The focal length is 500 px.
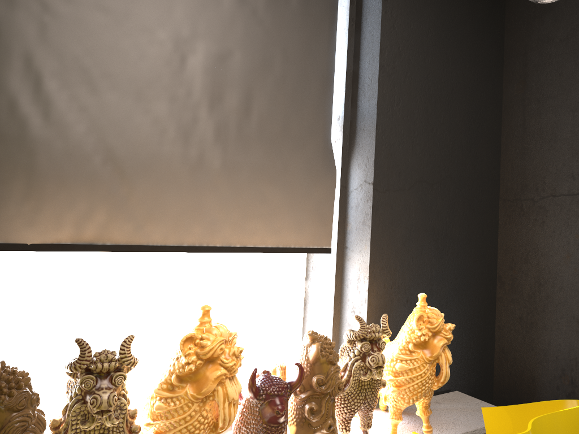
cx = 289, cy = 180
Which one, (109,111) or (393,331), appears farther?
(393,331)

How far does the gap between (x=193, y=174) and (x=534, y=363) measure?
2.29 m

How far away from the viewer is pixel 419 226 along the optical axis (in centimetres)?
283

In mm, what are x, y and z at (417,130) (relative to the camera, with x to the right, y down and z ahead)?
(724, -287, 2838)

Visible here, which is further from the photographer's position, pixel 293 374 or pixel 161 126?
pixel 293 374

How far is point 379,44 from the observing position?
270 cm

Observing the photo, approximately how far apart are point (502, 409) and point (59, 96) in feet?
7.23

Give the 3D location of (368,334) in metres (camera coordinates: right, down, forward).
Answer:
(0.32, 0.63, 2.03)

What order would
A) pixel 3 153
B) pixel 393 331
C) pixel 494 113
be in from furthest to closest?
pixel 494 113 → pixel 393 331 → pixel 3 153

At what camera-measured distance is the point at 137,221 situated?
2.17 meters

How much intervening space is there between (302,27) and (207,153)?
90 centimetres

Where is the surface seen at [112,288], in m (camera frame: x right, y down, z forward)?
(-0.84, 0.51, 2.38)

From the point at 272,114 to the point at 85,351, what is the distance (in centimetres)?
149

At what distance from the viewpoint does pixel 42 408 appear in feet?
7.22

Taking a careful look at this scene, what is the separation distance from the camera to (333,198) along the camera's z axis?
2.76 meters

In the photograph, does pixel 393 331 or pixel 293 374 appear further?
pixel 293 374

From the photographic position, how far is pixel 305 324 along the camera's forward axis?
296cm

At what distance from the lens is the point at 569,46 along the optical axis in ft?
9.69

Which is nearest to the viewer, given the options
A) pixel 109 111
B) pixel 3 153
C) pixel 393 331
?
pixel 3 153

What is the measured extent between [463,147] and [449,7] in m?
0.85

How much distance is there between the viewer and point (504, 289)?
3.17 meters

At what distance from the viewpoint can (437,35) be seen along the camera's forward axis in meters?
2.95

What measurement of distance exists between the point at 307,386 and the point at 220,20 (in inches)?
66.5
